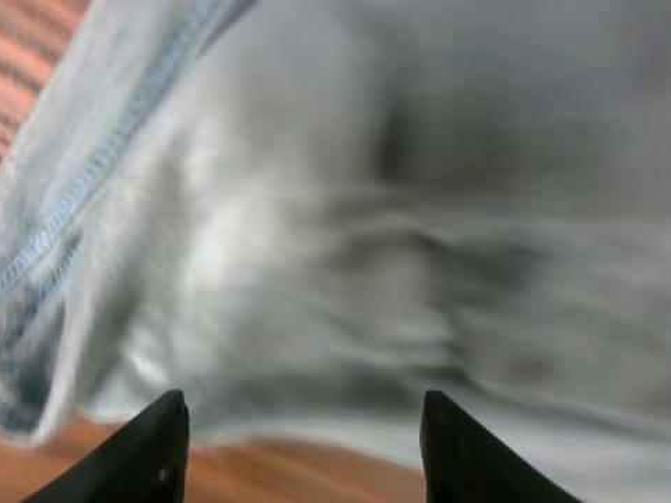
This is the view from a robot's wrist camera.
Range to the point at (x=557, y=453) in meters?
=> 0.137
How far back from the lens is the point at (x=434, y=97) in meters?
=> 0.078
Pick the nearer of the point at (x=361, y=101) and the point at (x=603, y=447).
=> point at (x=361, y=101)
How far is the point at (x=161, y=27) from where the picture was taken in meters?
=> 0.068
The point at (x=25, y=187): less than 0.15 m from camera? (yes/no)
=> Yes.
